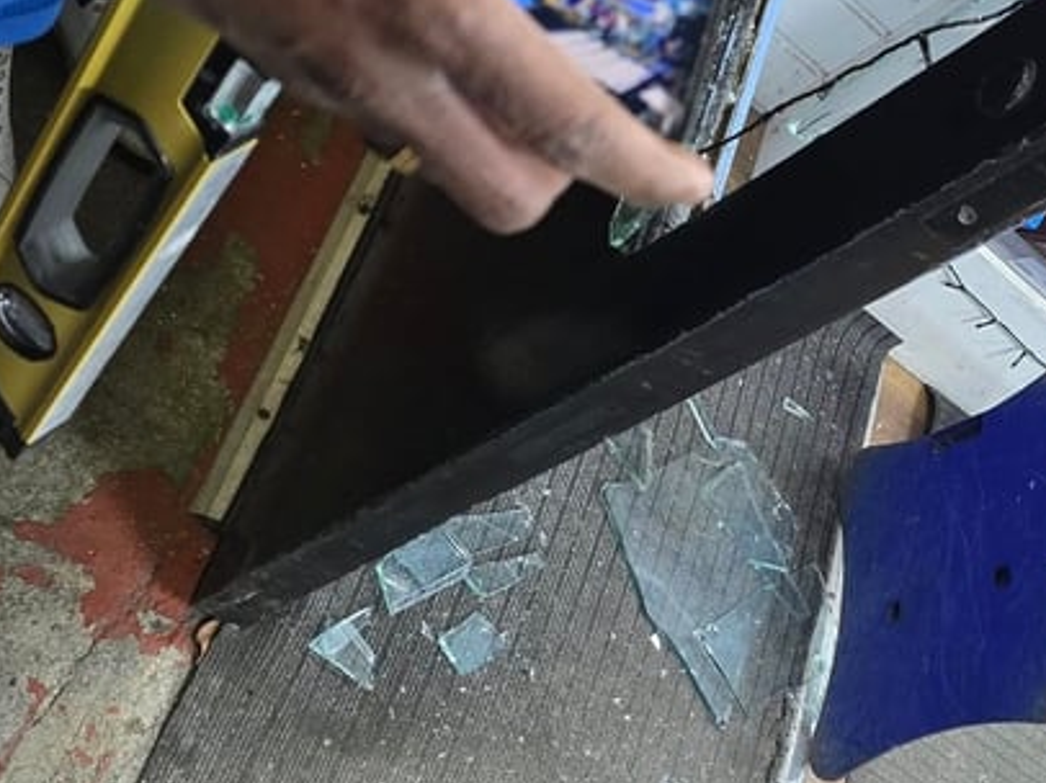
Question: What distance separates the shattered window glass at (707, 557) from the camera? Answer in m. Return JSON.
Answer: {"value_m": 2.05}

Question: Measure the spot at pixel (1021, 148) to the shattered window glass at (707, 557), straight line. Answer in m. Return JSON.
Answer: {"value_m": 0.92}

Question: Hey, which is nearer the camera, the yellow spirit level or the spot at pixel (537, 624)? Return JSON.
Answer: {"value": "yellow spirit level"}

Question: I'd like the distance from the camera to the spot at pixel (611, 160). Answer in m. Return JSON.
Answer: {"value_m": 0.92}

Question: Depth to the spot at pixel (1021, 148), please. Answer in m. Return JSON.
Answer: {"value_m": 1.20}

Question: how far is it the spot at pixel (86, 544) to the yellow spirit level at (109, 243)
Answer in m. Return JSON.
Answer: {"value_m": 0.24}

Question: From where this photo was taken, how far away is the spot at pixel (86, 544)? Answer in m. Return JSON.
Answer: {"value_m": 1.63}

